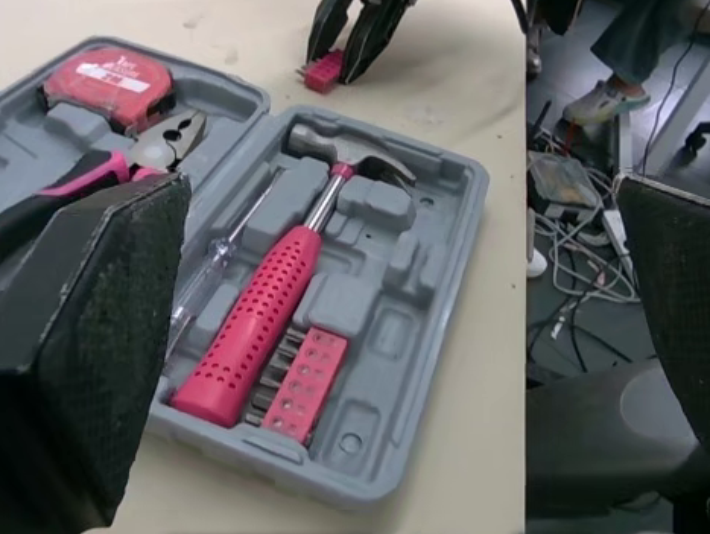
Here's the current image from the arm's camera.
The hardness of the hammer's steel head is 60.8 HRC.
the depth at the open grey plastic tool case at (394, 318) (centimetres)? Approx. 25.6 centimetres.
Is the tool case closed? No, the tool case is lying open.
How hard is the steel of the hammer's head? The hammer's steel head has a hardness of 60.8 HRC.
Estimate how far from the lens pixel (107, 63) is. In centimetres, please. Approx. 33.3 centimetres.
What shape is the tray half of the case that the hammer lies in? A rectangle with rounded corners
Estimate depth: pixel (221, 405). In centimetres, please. Approx. 20.4 centimetres.
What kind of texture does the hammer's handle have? The hammer's grip is covered in rows of small dark dots or holes.
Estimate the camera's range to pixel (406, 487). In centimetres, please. Approx. 21.5 centimetres.
